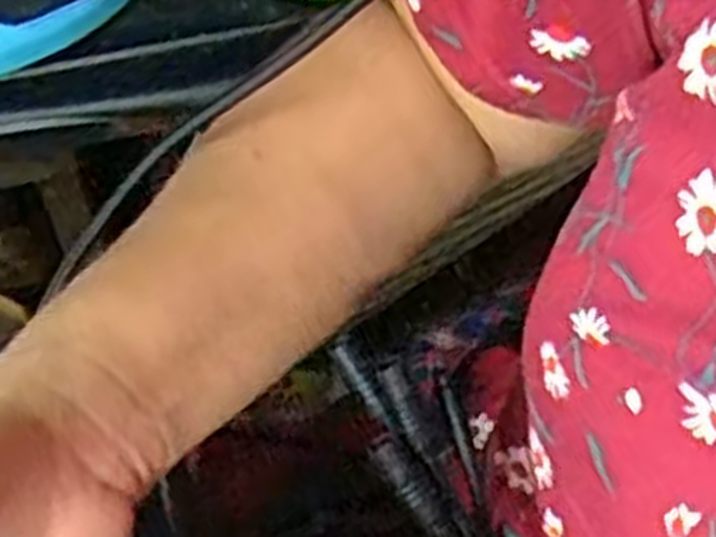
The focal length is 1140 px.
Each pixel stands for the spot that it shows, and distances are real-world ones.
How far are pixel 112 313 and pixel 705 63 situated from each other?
0.164m

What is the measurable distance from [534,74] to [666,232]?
3.59 inches

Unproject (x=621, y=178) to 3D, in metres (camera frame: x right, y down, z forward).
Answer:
(0.065, -0.022, 0.278)

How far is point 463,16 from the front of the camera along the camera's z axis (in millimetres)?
346

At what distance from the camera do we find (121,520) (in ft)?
0.983

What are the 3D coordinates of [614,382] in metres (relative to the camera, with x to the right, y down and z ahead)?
(0.063, 0.028, 0.281)

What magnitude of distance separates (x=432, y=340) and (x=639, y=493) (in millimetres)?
309

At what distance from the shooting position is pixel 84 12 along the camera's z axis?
2.183ft

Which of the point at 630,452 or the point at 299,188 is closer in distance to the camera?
the point at 630,452

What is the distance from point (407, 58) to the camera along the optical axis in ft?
1.187

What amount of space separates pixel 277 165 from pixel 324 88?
0.104ft

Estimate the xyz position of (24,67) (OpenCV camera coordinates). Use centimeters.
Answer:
(-19.5, -11.8, 66.5)

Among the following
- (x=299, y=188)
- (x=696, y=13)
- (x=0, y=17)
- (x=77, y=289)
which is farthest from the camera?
(x=0, y=17)

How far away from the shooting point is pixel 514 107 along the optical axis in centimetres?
36.1

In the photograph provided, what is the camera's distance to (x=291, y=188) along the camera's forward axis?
13.75 inches

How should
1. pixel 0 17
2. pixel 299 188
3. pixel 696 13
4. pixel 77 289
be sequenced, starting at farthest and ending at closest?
pixel 0 17
pixel 299 188
pixel 77 289
pixel 696 13

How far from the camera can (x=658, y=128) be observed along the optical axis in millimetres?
262

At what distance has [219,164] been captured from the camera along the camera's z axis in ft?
1.165

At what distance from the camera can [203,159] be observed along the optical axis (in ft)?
1.170

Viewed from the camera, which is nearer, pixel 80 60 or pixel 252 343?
pixel 252 343

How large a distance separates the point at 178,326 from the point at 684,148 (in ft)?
0.469

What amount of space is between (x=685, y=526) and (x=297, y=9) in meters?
0.498

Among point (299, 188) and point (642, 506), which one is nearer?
point (642, 506)
